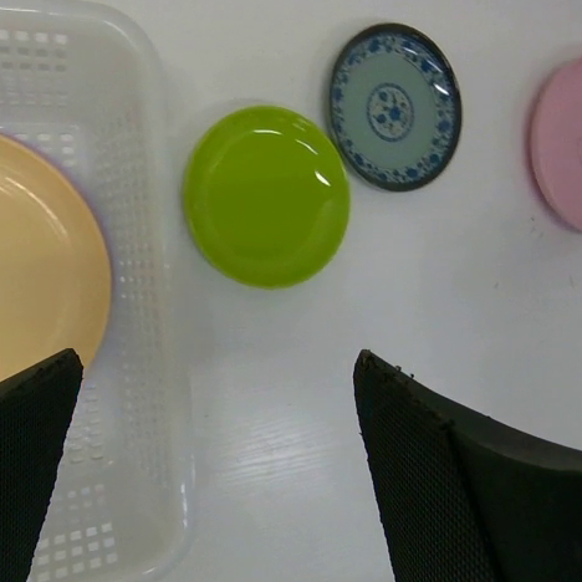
Measuring x from the photo's centre, increasing to the right, is the small dark teal patterned plate @ <396, 96>'s horizontal error negative or positive? Positive.
From the middle of the image, which direction, left or right, should a sideways sweep go so that it reaches the border having never met the small dark teal patterned plate @ <396, 96>? Left.
